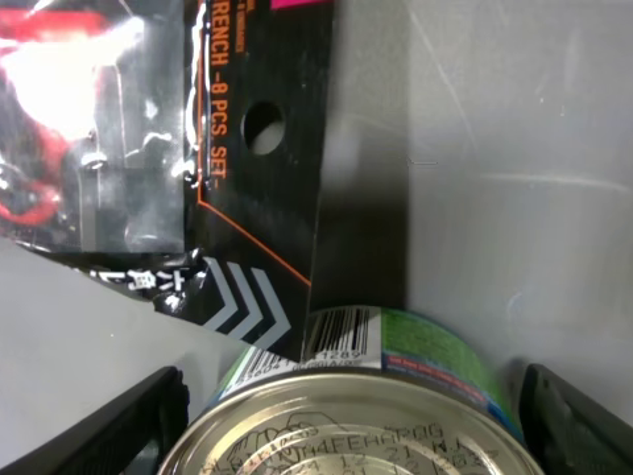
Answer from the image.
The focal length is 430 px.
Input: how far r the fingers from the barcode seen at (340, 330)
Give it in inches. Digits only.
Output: 0.7
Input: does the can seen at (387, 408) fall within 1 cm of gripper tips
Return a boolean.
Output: False
